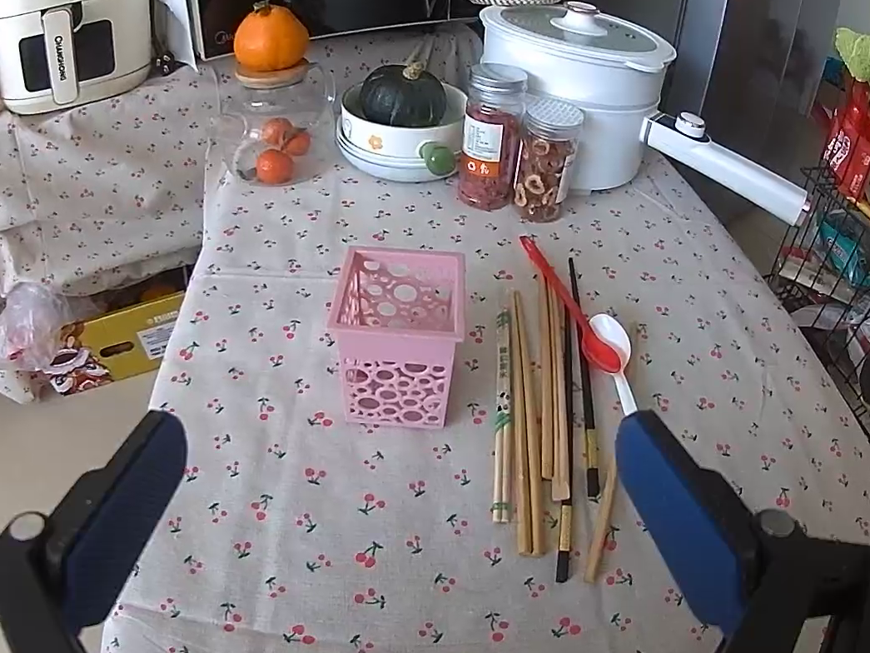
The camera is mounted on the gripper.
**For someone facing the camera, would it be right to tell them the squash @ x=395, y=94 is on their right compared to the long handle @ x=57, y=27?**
no

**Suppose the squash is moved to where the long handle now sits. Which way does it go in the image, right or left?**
left

